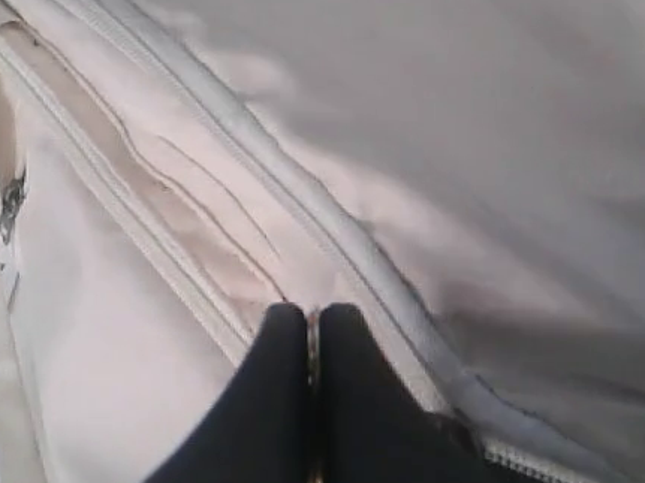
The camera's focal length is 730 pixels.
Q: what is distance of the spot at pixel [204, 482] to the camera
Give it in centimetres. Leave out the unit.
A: 7.3
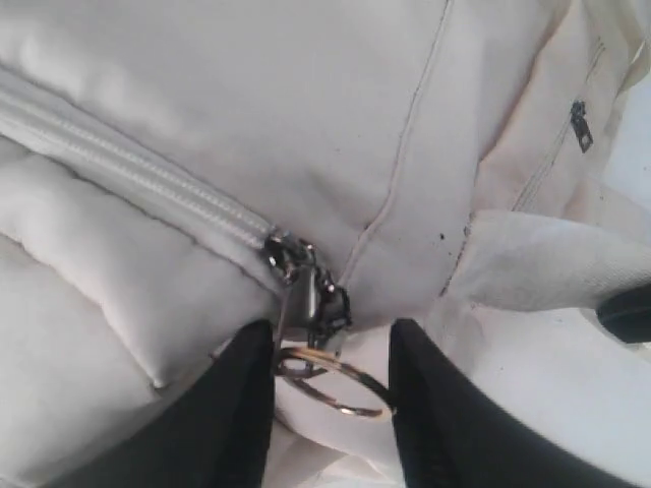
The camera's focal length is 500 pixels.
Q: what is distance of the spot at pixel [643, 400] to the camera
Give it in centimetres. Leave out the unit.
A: 30.5
